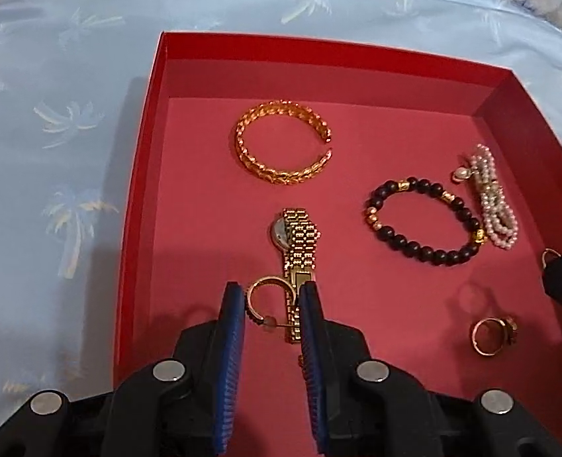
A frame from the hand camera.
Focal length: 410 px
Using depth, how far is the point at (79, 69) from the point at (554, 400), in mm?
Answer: 361
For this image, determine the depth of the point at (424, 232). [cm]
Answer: 21.7
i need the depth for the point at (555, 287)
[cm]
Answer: 14.5
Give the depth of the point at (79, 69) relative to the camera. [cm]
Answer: 24.0
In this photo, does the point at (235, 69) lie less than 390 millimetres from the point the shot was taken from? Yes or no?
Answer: Yes
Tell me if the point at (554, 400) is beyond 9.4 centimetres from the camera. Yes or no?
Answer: Yes
